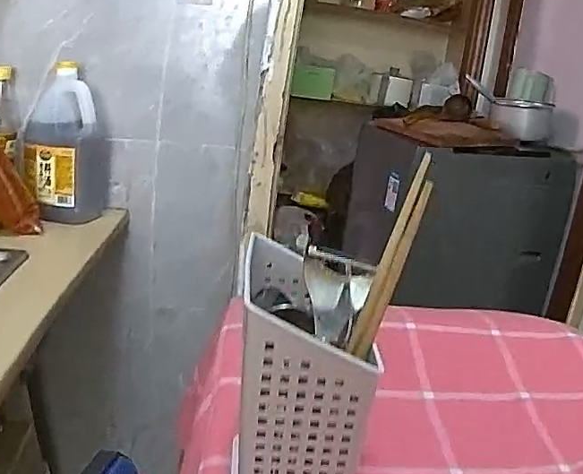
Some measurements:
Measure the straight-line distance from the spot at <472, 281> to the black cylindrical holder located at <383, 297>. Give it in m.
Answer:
no black cylindrical holder visible
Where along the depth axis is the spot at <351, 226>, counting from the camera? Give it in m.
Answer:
approx. 1.769 m
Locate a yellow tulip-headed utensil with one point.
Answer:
yellow tulip-headed utensil not visible
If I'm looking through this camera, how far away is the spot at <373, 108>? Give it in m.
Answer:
approx. 2.152 m
